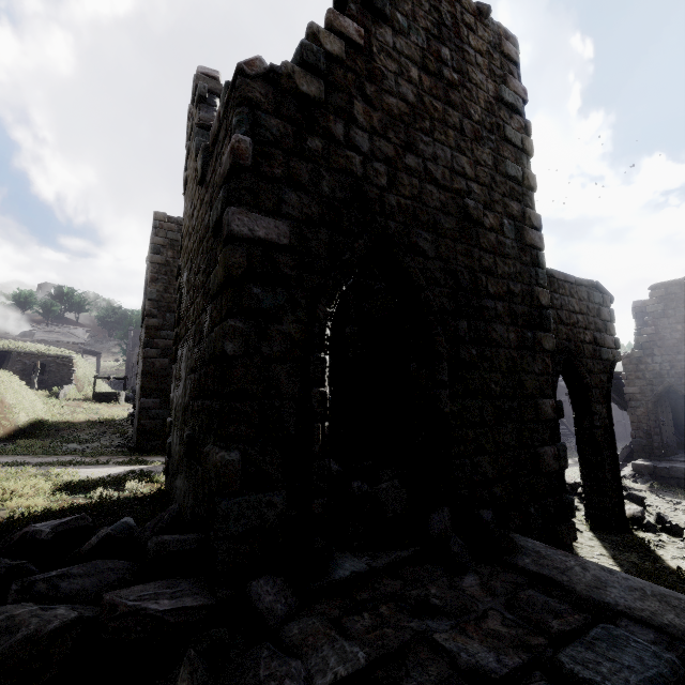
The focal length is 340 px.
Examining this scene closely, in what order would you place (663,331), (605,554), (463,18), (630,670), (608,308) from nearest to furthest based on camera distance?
(630,670) → (463,18) → (605,554) → (608,308) → (663,331)

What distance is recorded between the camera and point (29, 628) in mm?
2271

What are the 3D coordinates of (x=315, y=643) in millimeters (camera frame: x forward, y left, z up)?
(2691, 214, -2368)

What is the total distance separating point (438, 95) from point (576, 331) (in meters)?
7.11

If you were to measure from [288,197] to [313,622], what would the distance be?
168 inches

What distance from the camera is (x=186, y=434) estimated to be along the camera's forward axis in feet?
16.4

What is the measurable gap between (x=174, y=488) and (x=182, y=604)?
12.8ft

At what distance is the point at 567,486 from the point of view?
11.0 meters

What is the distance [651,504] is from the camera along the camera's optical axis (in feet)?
39.2

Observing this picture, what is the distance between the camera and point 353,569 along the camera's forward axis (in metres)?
3.67

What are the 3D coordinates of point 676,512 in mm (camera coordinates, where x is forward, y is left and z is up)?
(11438, -11169, -5665)

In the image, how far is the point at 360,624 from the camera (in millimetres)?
2936

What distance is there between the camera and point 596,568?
3.74 m

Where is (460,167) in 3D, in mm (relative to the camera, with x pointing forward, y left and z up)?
(5852, -2021, 2990)

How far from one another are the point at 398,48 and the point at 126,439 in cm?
2008

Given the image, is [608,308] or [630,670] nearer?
[630,670]

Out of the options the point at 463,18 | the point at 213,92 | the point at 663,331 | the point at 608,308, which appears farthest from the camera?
the point at 663,331

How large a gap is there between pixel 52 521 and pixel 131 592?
2.69 m

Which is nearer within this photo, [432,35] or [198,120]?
[432,35]

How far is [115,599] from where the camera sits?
2.63 m

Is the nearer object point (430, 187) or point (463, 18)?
point (430, 187)

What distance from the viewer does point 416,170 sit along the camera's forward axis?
5.26 m

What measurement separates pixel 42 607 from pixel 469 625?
337cm
